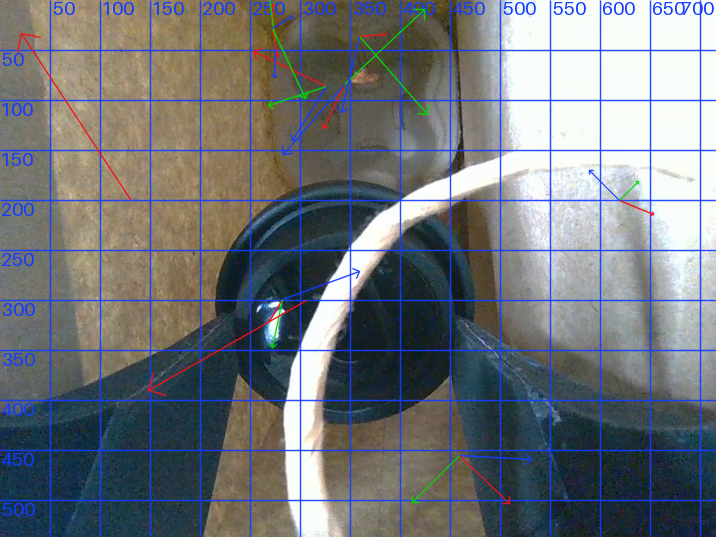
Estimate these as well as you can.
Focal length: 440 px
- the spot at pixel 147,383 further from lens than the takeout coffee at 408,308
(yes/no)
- No
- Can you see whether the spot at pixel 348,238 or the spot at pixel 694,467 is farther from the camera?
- The spot at pixel 348,238
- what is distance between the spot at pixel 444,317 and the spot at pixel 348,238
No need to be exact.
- 4 centimeters
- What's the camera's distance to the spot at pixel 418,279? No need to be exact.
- 13 centimeters
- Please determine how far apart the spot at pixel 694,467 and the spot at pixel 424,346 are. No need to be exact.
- 11 centimeters
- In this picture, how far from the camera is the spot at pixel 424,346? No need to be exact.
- 14 centimeters
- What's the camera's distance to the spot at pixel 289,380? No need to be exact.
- 9 centimeters
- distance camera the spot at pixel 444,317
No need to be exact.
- 13 centimeters
